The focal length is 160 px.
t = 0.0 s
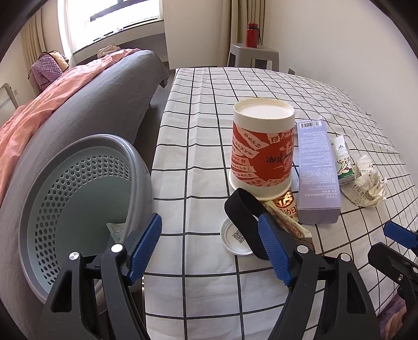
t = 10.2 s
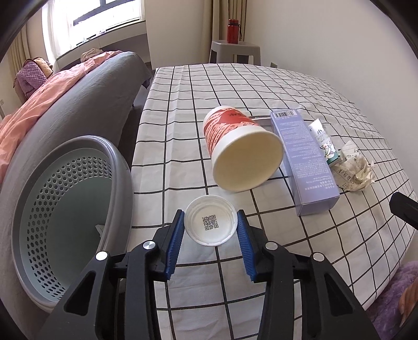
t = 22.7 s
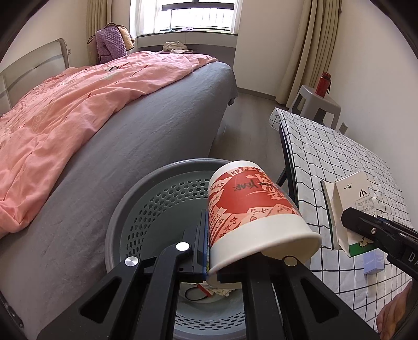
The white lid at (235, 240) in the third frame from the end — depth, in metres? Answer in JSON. {"answer_m": 0.137}
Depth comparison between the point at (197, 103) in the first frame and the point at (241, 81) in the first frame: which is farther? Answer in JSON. {"answer": "point at (241, 81) in the first frame"}
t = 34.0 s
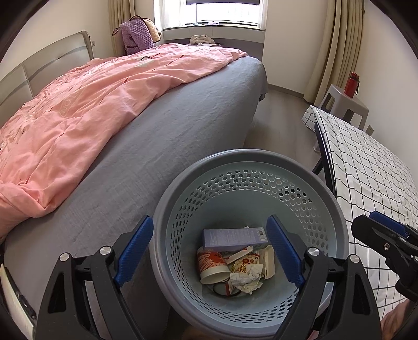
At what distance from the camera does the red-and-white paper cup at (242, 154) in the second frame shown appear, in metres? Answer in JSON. {"answer_m": 0.129}
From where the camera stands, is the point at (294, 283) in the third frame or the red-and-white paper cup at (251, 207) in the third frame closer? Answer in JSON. {"answer": "point at (294, 283) in the third frame"}
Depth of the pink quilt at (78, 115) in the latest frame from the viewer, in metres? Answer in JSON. {"answer_m": 0.265}
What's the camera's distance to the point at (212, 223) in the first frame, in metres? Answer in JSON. {"answer_m": 0.147}
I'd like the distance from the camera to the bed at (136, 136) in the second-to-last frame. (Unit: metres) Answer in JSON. {"answer_m": 0.268}
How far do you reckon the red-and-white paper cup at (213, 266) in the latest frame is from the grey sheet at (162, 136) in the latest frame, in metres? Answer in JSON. {"answer_m": 0.269}
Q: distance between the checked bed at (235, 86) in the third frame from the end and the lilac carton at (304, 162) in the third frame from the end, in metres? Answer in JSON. {"answer_m": 0.264}
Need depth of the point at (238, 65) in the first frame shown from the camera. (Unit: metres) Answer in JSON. {"answer_m": 0.784}
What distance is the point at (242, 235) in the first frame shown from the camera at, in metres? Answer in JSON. {"answer_m": 0.126}
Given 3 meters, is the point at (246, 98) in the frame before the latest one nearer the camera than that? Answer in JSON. {"answer": true}
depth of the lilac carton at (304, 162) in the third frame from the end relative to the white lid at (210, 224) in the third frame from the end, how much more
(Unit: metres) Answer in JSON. {"answer_m": 0.027}
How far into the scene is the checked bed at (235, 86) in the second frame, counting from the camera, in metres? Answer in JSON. {"answer_m": 0.322}
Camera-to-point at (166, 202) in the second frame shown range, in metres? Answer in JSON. {"answer_m": 0.154}
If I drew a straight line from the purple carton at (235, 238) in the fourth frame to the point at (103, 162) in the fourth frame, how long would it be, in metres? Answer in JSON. {"answer_m": 0.296}
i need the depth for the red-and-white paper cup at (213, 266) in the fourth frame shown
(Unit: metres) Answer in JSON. {"answer_m": 0.297}
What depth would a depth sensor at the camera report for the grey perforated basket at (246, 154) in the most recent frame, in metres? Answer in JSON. {"answer_m": 0.244}
